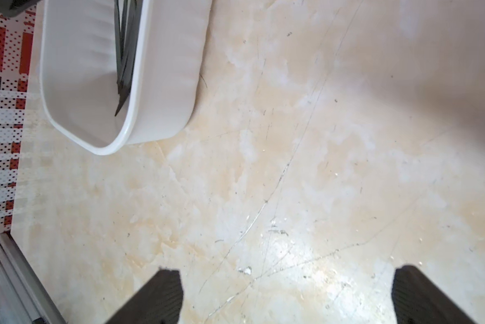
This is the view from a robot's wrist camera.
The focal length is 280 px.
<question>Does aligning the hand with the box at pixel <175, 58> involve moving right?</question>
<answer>no</answer>
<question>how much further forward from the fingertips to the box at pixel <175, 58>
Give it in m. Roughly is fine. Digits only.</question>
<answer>0.15</answer>
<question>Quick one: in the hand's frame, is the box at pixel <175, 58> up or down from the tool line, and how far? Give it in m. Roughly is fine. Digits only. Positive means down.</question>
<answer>-0.04</answer>
